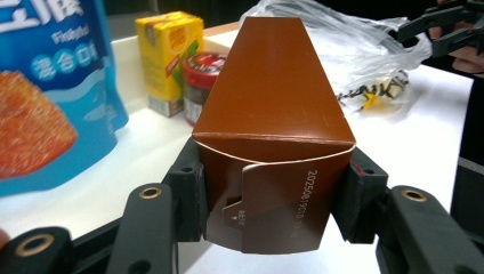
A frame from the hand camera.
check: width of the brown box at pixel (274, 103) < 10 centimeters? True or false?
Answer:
true
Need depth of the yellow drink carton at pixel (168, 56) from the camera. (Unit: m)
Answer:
0.265 meters, roughly.
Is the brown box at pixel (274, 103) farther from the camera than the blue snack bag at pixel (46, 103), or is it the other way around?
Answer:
It's the blue snack bag.
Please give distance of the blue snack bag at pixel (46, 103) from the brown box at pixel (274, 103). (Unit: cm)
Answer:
My estimate is 18.0 centimeters.
